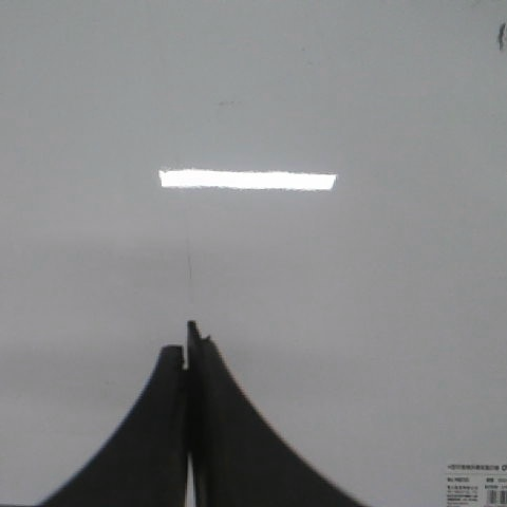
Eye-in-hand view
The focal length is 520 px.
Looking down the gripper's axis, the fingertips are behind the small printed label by 0.145 meters.
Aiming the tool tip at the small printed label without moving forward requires 0.171 meters right and 0.175 meters down.
